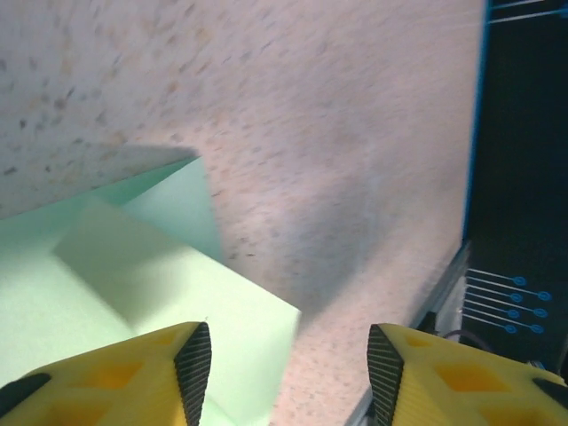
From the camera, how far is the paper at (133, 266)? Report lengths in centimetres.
13.3
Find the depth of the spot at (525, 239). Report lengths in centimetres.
58.9
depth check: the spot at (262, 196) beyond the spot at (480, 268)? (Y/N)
N.
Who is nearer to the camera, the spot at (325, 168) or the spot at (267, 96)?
spot at (267, 96)
